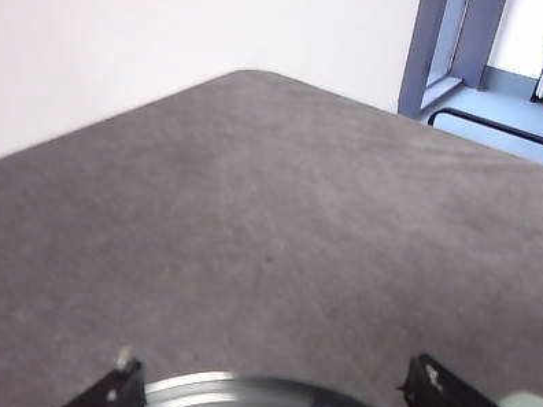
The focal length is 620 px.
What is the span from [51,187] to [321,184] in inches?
10.42

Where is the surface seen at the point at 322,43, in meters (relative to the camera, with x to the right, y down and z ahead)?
(0.089, -0.277, 1.089)

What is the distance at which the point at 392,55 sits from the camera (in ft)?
4.487

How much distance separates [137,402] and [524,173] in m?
0.684

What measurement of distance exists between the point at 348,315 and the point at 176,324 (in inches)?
5.17

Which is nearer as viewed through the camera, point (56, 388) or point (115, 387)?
point (115, 387)

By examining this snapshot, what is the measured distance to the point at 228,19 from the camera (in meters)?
0.842

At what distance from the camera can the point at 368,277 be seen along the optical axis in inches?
20.43

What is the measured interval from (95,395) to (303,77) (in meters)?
1.010

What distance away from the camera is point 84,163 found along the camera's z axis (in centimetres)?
63.1

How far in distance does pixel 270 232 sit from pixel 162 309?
0.140 m

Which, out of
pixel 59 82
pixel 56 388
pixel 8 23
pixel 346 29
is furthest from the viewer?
pixel 346 29

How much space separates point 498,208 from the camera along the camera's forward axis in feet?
2.098

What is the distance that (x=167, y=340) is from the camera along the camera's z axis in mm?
434

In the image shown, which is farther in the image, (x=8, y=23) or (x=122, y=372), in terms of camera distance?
(x=8, y=23)

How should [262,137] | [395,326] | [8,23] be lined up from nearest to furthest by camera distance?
[395,326]
[8,23]
[262,137]

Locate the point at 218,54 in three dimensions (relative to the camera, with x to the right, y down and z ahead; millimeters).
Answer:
(-71, -202, 852)

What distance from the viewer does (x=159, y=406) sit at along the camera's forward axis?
224 mm

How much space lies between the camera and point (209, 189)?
0.614 m

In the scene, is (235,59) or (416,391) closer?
(416,391)

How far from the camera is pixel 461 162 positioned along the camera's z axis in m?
0.726

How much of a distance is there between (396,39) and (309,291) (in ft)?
3.246

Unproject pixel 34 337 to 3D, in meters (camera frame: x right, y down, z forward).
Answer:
(-0.160, 0.091, 0.423)
